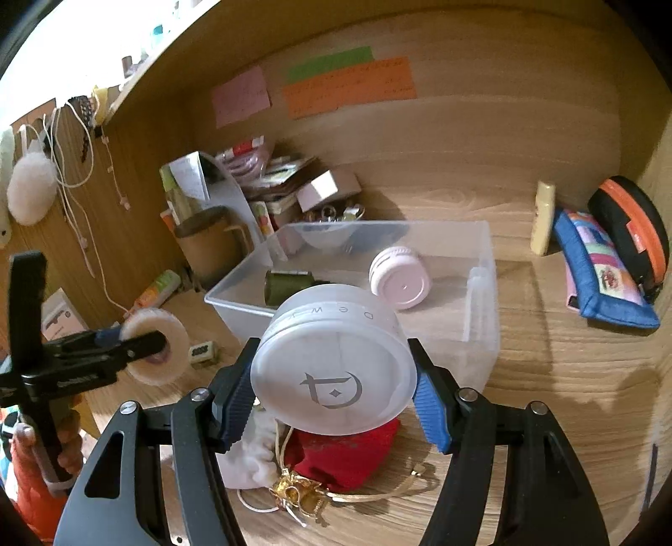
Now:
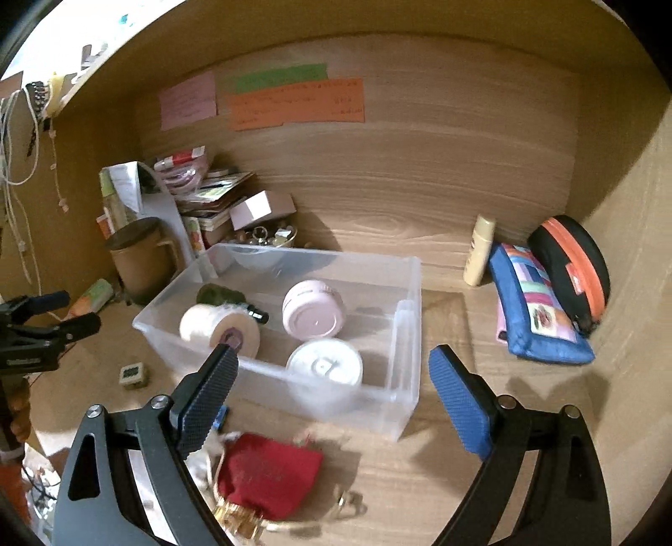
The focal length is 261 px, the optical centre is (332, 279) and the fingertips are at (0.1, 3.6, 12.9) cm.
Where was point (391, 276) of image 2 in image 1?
[462, 244]
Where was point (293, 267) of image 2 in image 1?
[365, 242]
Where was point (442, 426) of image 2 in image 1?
[517, 393]
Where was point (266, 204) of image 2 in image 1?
[332, 183]
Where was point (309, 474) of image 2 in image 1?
[384, 442]
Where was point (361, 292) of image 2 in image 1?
[434, 263]
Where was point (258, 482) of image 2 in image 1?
[328, 450]
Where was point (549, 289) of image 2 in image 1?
[612, 251]
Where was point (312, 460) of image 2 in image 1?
[388, 427]
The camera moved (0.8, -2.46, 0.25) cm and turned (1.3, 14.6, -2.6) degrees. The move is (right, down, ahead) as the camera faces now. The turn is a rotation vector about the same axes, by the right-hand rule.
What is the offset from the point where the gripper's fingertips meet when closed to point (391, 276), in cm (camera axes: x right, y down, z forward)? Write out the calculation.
Match in image 1: (462, 244)
Lens distortion: too large to triangulate
Depth by eye ~ 27.5 cm
Right of the camera = (x - centre x) * depth / focal length = (391 - 332) * 27.5 / 261 = 6.2 cm
Down from the camera = (y - centre y) * depth / focal length = (276 - 279) * 27.5 / 261 = -0.3 cm
From the fingertips = (right, down, depth) - fingertips = (6.2, -0.3, 27.5) - (0.1, 3.6, 12.9) = (6.1, -3.9, 14.6) cm
Is that point where the fingertips would close? no
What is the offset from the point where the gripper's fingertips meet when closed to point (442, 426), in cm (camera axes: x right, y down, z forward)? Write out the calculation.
Match in image 1: (517, 393)
Lens distortion: large, but it has little effect on this depth
Corrected for the turn = (517, 393) rotated by (-1.3, -14.6, 2.6) degrees = (427, 391)
Shift in y = 391 - 426 = -35 px
Pixels from centre = 391 - 279 = 112 px
Depth = (focal length * move down - pixels from centre * move ahead) / shift = (261 * (-2.46) - 112 * 0.25) / (-35) = (-642.06 - 28) / (-35) = -670.06 / (-35) = 19.1 cm
Right of the camera ~ 9.9 cm
Down from the camera ~ 13.2 cm
From the fingertips = (right, down, depth) - fingertips = (9.9, 13.2, 19.1) - (0.1, 3.6, 12.9) = (9.8, 9.6, 6.2) cm
Is that point where the fingertips would close? no
